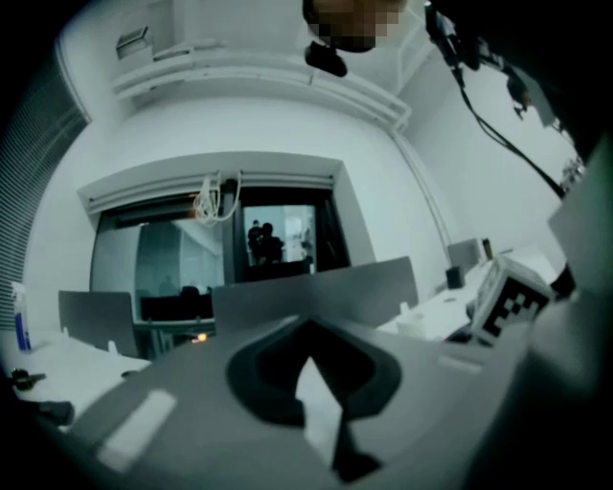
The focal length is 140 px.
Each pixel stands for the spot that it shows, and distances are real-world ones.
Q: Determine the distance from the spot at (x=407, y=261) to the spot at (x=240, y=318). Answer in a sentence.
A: A string stretched from the spot at (x=407, y=261) to the spot at (x=240, y=318) would measure 69.4 cm.
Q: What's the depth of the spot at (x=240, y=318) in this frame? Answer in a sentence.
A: The camera's distance to the spot at (x=240, y=318) comes out to 37.3 cm.
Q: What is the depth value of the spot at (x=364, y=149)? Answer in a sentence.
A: The camera depth at the spot at (x=364, y=149) is 113.2 cm.
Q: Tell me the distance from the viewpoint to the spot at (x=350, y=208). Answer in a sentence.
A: The camera depth at the spot at (x=350, y=208) is 94.2 cm.
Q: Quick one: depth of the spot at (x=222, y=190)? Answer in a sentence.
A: Measured from the camera, the spot at (x=222, y=190) is 86.8 cm away.
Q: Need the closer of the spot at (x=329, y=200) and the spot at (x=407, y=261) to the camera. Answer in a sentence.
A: In the comparison between the spot at (x=329, y=200) and the spot at (x=407, y=261), the closer to the camera is the spot at (x=407, y=261).
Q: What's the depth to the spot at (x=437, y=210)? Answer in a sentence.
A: The distance from the camera to the spot at (x=437, y=210) is 119.0 cm.
